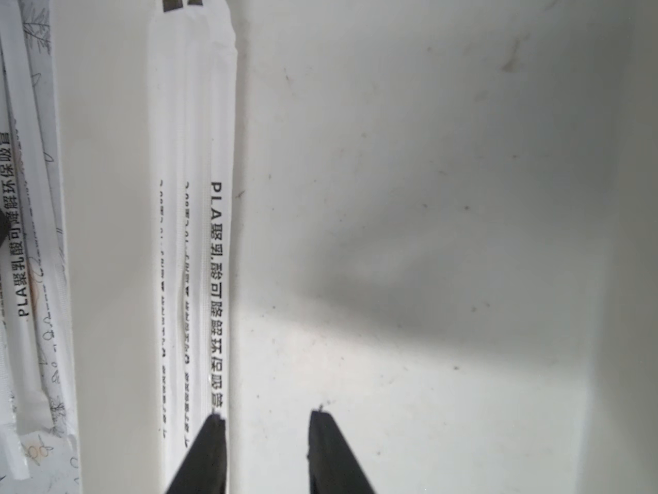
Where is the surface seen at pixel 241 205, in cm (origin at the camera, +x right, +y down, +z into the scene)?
(-3.6, -1.6, 13.7)

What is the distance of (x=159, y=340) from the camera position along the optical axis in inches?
5.89

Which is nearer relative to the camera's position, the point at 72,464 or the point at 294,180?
the point at 294,180

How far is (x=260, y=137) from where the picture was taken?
0.431 feet

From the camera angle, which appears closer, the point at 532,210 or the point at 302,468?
the point at 532,210

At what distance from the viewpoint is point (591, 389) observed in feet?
0.434

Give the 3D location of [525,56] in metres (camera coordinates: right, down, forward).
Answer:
(0.060, -0.056, 0.119)

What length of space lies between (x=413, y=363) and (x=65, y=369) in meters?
0.177

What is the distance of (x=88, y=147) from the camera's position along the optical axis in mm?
113

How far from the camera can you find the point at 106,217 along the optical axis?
0.400 feet

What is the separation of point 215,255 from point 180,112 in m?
0.057

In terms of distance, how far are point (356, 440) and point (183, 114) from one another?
0.141 metres

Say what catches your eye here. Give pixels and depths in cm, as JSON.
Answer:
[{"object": "storage box", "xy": [447, 192], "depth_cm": 12.8}]

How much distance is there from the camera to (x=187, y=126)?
0.133 m

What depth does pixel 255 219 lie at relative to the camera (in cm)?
13.7

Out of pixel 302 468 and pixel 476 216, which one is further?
pixel 302 468

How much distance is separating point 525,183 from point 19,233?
231 millimetres

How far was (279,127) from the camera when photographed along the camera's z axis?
0.428 feet
